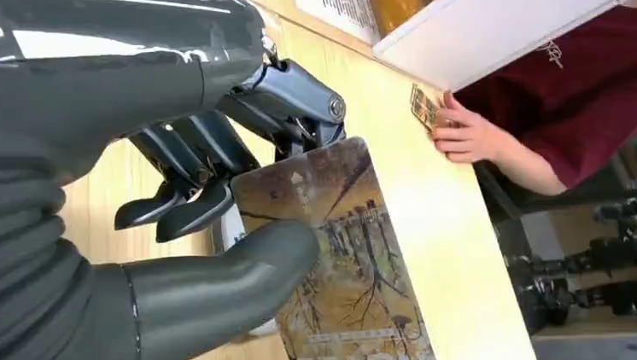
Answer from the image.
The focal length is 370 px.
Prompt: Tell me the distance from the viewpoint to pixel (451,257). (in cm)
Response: 42.0 cm

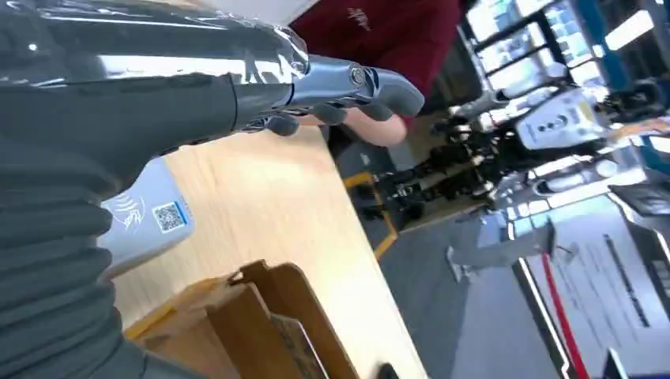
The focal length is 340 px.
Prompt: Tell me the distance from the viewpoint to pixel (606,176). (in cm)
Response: 149.1 cm

